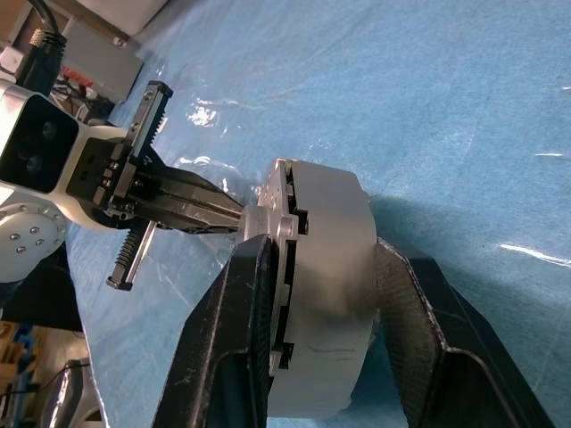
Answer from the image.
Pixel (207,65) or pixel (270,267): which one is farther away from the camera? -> Pixel (207,65)
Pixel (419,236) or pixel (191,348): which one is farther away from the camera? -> Pixel (419,236)
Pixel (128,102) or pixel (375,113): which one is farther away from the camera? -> Pixel (128,102)
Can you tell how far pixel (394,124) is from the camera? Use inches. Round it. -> 6 in
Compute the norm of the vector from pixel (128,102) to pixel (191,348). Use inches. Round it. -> 30 in
